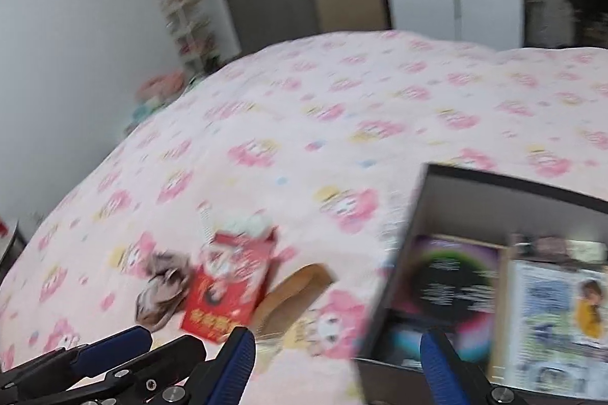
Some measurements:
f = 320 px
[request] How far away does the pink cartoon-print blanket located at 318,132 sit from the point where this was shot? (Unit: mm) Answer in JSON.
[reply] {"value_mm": 590}
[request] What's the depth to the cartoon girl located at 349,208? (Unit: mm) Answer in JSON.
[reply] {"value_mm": 442}
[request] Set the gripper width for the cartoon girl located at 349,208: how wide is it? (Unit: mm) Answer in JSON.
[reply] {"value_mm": 77}
